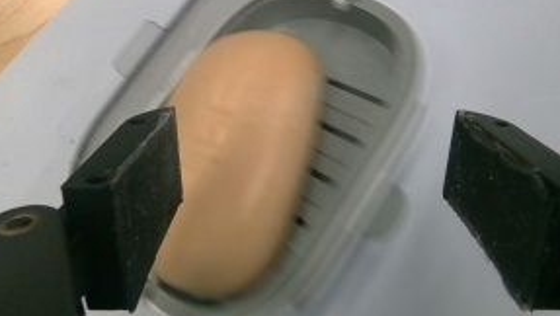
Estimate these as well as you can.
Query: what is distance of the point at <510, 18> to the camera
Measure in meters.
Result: It's roughly 0.193 m from the lens.
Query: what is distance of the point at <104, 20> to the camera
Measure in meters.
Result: It's roughly 0.213 m from the lens.
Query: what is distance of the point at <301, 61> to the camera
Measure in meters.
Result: It's roughly 0.167 m from the lens.
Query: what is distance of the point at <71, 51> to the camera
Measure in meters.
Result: It's roughly 0.210 m from the lens.
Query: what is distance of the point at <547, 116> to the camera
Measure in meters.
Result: It's roughly 0.182 m from the lens.
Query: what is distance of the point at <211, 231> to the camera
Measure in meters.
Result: It's roughly 0.150 m from the lens.
